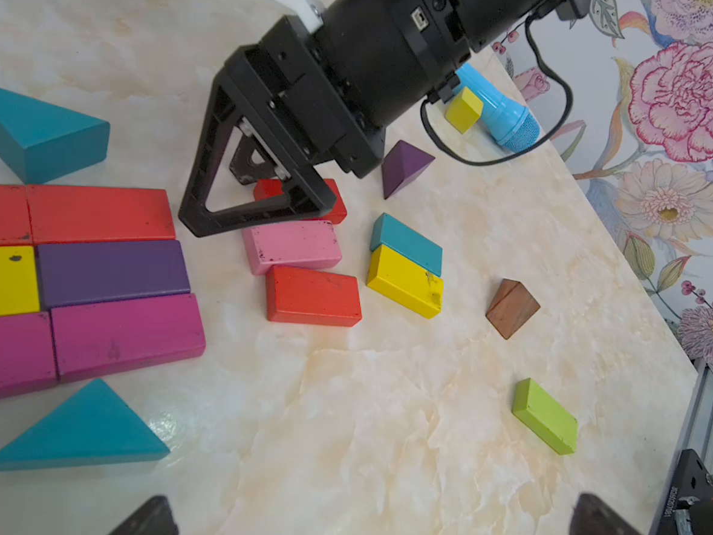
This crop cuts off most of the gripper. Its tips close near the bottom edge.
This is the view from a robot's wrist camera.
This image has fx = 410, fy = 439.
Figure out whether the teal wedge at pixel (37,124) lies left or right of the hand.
Left.
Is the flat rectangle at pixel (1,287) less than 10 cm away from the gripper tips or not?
No.
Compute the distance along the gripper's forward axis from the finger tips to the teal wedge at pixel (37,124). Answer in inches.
5.5 in.
